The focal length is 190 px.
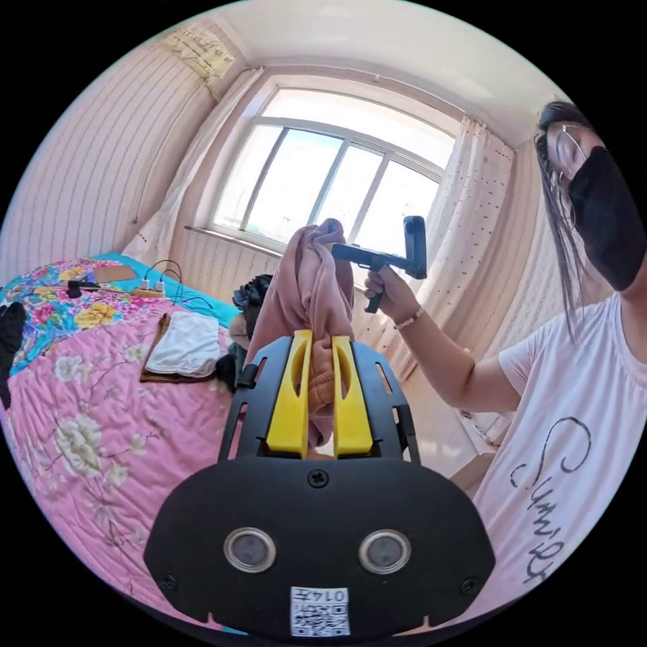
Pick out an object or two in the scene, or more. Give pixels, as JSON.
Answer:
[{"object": "pink long sleeve", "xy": [306, 296]}]

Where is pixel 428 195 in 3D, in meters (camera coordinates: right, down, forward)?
(0.851, -1.124, 1.204)

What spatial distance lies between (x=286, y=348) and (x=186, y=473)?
0.403 meters

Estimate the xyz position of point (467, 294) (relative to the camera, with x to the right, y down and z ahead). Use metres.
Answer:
(1.022, -0.262, 1.135)

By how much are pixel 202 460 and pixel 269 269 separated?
1373mm

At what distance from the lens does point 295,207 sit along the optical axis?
4.589ft

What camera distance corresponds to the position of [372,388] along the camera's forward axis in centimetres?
8.2

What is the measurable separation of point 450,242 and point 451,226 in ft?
0.354

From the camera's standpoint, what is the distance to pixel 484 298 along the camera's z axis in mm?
1067

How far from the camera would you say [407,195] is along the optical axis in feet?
4.067

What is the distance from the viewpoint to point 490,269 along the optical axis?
1015 mm

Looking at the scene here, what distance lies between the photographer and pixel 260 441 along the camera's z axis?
60 mm

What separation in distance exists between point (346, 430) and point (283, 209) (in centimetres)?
176.5

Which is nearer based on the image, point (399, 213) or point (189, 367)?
point (189, 367)

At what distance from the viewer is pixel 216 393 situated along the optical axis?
47.3cm

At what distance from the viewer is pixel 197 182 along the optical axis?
45.64 inches

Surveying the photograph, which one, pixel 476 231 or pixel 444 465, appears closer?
pixel 444 465

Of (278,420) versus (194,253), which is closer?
(278,420)
